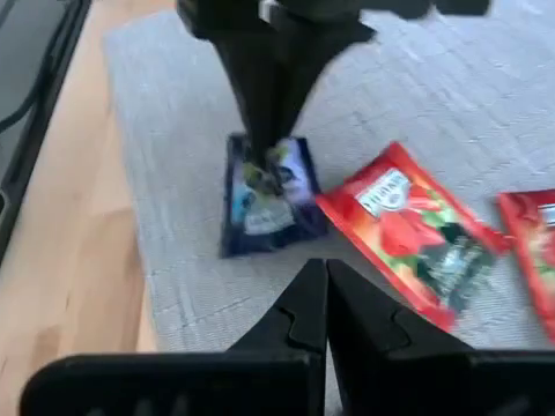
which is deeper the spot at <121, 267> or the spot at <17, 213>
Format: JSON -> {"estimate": "spot at <17, 213>"}
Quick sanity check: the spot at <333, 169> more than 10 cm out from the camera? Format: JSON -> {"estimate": true}
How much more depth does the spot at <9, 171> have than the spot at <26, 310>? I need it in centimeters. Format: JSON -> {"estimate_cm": 5.6}
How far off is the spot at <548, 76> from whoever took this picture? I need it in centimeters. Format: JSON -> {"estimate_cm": 22.5}
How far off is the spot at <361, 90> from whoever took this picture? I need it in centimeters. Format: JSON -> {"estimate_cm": 24.8}
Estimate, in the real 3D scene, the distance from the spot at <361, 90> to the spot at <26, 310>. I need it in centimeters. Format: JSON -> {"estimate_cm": 23.7}
